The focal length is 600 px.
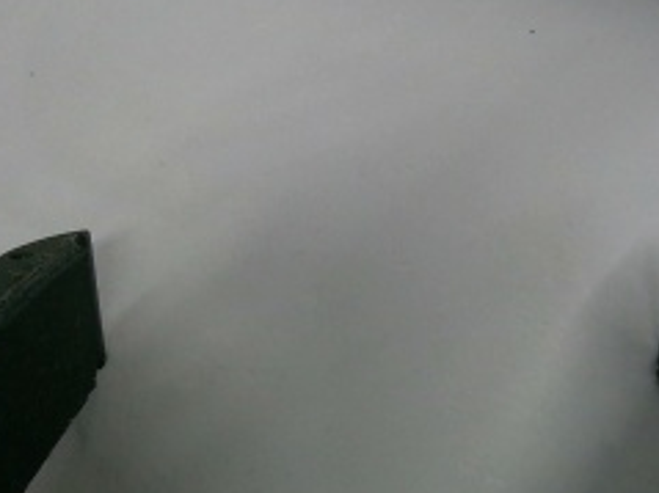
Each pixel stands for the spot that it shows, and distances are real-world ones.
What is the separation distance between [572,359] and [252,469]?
0.182ft

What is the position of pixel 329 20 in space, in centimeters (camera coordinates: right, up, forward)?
(0.0, 5.0, 13.0)

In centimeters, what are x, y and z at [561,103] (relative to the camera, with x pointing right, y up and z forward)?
(4.7, 2.9, 12.1)

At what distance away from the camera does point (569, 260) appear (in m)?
0.108

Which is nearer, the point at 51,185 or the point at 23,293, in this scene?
the point at 23,293

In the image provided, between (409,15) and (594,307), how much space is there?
7.3cm

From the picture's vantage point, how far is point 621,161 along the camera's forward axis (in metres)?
0.116

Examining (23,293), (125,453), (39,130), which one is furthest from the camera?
(39,130)

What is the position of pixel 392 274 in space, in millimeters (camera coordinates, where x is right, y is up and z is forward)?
(11, -5, 107)

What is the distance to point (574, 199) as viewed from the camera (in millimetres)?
112

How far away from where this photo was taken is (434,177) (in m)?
0.114

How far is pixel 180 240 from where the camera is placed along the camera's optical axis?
0.110m

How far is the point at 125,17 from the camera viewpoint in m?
0.130

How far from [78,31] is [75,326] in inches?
3.10

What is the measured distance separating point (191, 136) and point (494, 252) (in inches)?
2.46

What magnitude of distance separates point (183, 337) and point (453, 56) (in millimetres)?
79

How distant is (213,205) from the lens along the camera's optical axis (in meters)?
0.112

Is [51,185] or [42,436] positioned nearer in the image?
[42,436]

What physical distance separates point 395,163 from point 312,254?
2.5cm

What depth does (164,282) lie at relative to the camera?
0.107m

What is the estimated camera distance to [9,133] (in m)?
0.119

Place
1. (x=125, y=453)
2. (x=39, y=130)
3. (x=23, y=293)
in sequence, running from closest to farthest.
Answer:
(x=23, y=293) → (x=125, y=453) → (x=39, y=130)

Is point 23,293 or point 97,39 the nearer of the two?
point 23,293
